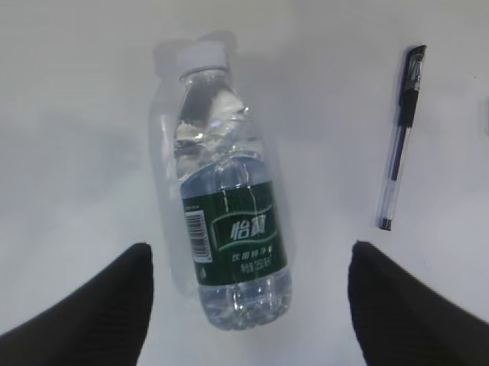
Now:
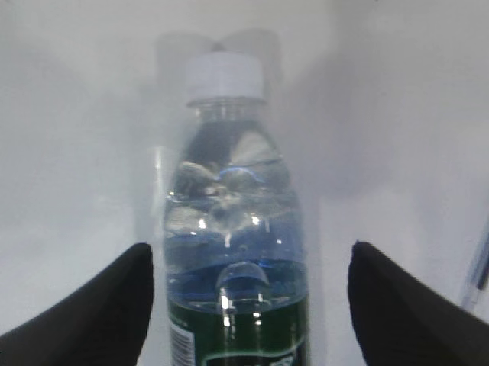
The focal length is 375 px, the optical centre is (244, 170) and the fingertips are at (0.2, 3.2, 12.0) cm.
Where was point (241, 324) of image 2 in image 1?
[230, 196]
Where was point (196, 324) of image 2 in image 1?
[203, 203]
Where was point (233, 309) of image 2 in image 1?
[224, 187]
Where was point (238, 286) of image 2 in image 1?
[225, 174]
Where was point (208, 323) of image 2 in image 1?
[211, 200]
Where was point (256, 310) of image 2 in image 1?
[239, 187]
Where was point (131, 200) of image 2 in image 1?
[148, 154]
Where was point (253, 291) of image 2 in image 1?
[235, 176]
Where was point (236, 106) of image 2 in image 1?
[210, 74]
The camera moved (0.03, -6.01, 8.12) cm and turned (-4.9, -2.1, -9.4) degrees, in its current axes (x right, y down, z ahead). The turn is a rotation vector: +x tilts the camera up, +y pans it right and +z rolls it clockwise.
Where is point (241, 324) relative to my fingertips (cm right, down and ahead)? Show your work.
Same point in image 1: (230, 196)
Lens distortion: small
Without the rotation = (230, 196) rotated by (4.9, 2.1, 9.4) degrees = (242, 163)
Shift in y = 163 − 324 = -161 px
Pixels from centre = 163 − 170 = -7 px
Depth = (focal length × move down − pixels from centre × move ahead) / shift = (375 × (-6.01) − (-7) × 8.12) / (-161) = (-2253.75 − (-56.84)) / (-161) = -2196.91 / (-161) = 13.6 cm
Right of the camera = (x − centre x) × depth / focal length = (241 − 244) × 13.6 / 375 = -0.1 cm
Down from the camera = (y − centre y) × depth / focal length = (324 − 170) × 13.6 / 375 = 5.6 cm
From the fingertips = (right, down, depth) − fingertips = (-0.1, 5.6, 13.6) − (0.2, 3.2, 12.0) = (-0.3, 2.4, 1.6) cm
Between the fingers? no
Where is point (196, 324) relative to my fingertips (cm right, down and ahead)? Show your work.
Same point in image 1: (203, 203)
Lens distortion: small
Without the rotation = (203, 203) rotated by (4.9, 2.1, 9.4) degrees = (215, 165)
Shift in y = 165 − 324 = -159 px
Pixels from centre = 165 − 170 = -5 px
Depth = (focal length × move down − pixels from centre × move ahead) / shift = (375 × (-6.01) − (-5) × 8.12) / (-159) = (-2253.75 − (-40.6)) / (-159) = -2213.15 / (-159) = 13.9 cm
Right of the camera = (x − centre x) × depth / focal length = (196 − 244) × 13.9 / 375 = -1.8 cm
Down from the camera = (y − centre y) × depth / focal length = (324 − 170) × 13.9 / 375 = 5.7 cm
From the fingertips = (right, down, depth) − fingertips = (-1.8, 5.7, 13.9) − (0.2, 3.2, 12.0) = (-2.0, 2.5, 1.9) cm
Between the fingers? no
